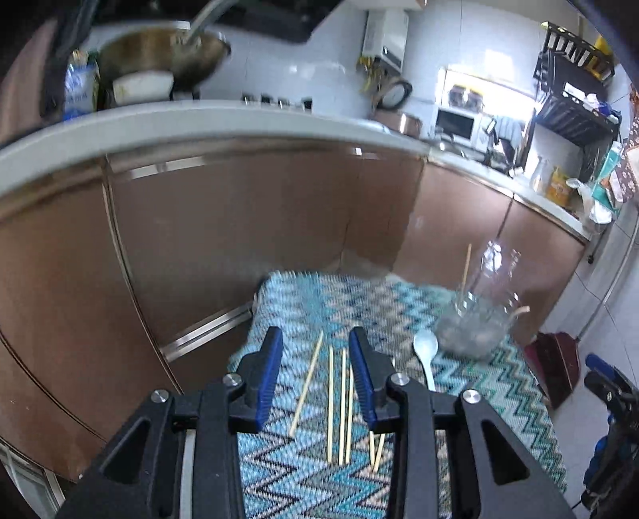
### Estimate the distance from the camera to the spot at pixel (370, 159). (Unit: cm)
62.0

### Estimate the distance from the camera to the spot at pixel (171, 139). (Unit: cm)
23.2

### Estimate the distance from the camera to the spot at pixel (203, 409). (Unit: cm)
6.2

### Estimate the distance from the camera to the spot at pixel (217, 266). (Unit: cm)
40.3

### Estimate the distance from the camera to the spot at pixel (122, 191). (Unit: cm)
21.6

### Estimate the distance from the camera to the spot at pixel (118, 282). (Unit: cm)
25.7

